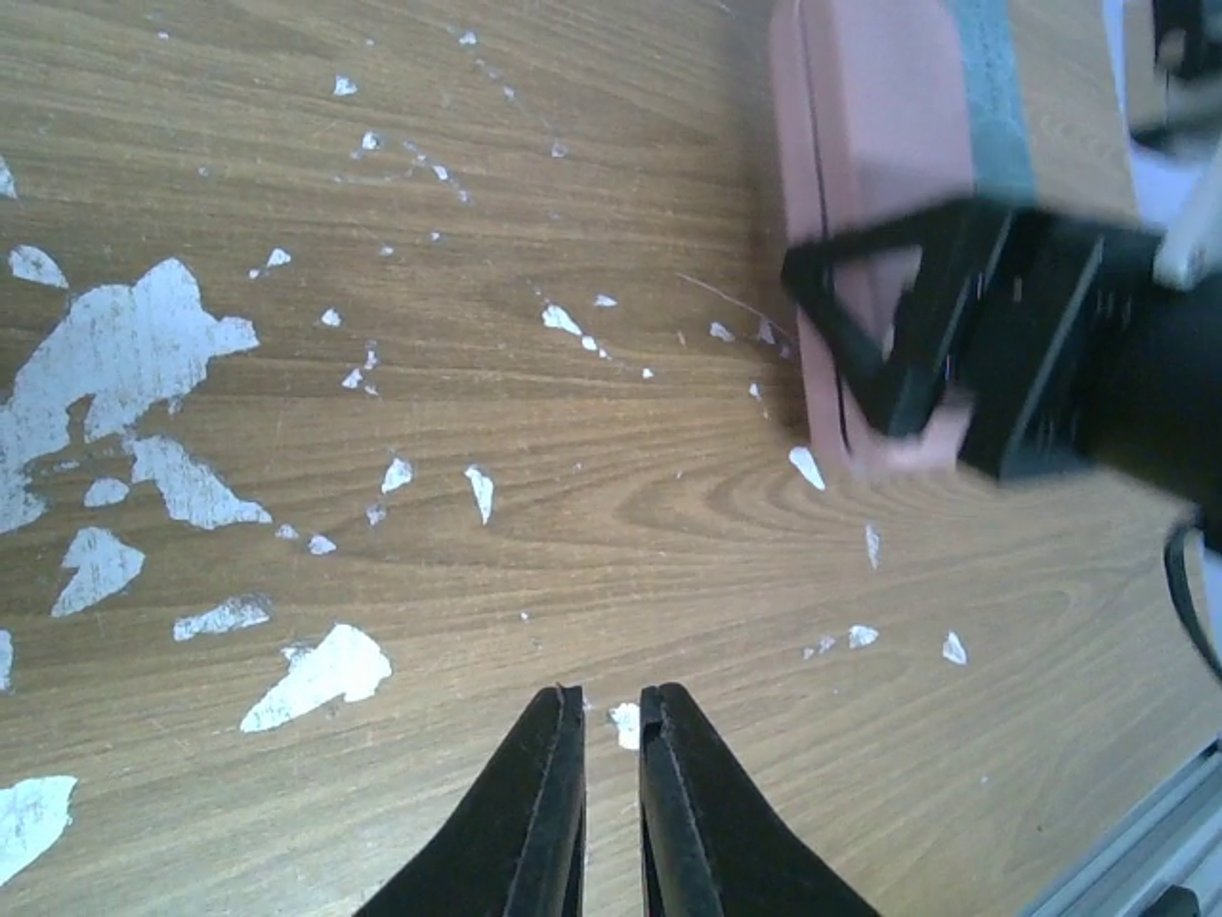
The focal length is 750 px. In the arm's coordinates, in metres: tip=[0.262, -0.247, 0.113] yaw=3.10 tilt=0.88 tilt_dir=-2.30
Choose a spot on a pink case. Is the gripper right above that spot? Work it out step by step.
Pink case: at (867, 71)
Where the gripper would land: (349, 681)
Offset right in the picture: about 0.145 m
Offset up in the picture: about 0.195 m
Picture right, in the arm's axes = (cos(yaw), sin(yaw)) = (cos(3.10), sin(3.10)) = (-0.999, 0.042)
Picture up, in the arm's axes = (-sin(yaw), cos(yaw)) = (-0.042, -0.999)
Move = offset right * picture right + offset up * picture up = 0.145 * (-0.999, 0.042) + 0.195 * (-0.042, -0.999) = (-0.153, -0.189) m
New position = tip + move = (0.262, -0.247) + (-0.153, -0.189) = (0.109, -0.436) m
Distance to move = sqrt((-0.153)^2 + (-0.189)^2) = 0.243 m
Lined up (within 0.02 m)? 0.243 >= 0.02, so no
